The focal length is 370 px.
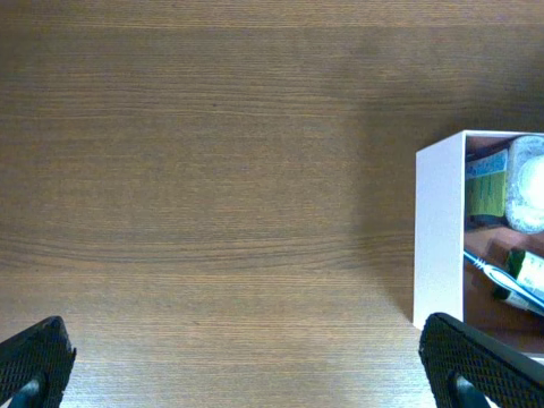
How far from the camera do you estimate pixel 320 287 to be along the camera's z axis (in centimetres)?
40.3

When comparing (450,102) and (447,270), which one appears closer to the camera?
(447,270)

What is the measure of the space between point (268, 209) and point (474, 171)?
0.209 m

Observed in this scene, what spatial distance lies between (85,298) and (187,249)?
0.411ft

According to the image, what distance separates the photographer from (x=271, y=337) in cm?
39.7

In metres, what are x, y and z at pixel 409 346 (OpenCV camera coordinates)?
(0.147, 0.153, 0.401)

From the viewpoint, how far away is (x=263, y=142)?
414 millimetres

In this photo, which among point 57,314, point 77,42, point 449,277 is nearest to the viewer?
point 449,277

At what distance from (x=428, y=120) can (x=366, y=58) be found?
100mm

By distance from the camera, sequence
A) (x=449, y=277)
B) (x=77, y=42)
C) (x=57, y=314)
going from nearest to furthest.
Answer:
1. (x=449, y=277)
2. (x=57, y=314)
3. (x=77, y=42)

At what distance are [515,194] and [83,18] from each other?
48.4 centimetres

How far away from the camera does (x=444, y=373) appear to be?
0.288 ft

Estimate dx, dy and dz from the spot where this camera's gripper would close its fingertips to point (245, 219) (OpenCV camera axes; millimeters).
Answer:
(-24, -17, 311)

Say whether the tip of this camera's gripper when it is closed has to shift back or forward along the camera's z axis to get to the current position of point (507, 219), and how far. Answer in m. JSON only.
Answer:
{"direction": "forward", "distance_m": 0.228}

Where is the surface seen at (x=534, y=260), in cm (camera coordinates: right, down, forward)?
(27.1, 5.8, 39.2)

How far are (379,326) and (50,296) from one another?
36.2 cm

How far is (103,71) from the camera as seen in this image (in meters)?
0.415

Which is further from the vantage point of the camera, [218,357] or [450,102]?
[450,102]

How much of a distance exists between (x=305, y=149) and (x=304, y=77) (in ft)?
0.271

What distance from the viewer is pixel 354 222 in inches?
16.13

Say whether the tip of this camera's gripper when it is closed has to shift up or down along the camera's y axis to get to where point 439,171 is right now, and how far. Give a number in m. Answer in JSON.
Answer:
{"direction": "up", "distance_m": 0.065}

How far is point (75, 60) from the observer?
41.5 cm

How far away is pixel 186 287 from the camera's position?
398mm

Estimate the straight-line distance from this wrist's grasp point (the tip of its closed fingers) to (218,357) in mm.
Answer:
331

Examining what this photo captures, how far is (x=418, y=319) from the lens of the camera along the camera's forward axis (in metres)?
0.390

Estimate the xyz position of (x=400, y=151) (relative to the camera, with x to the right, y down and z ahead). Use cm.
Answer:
(14.3, -5.9, 41.8)
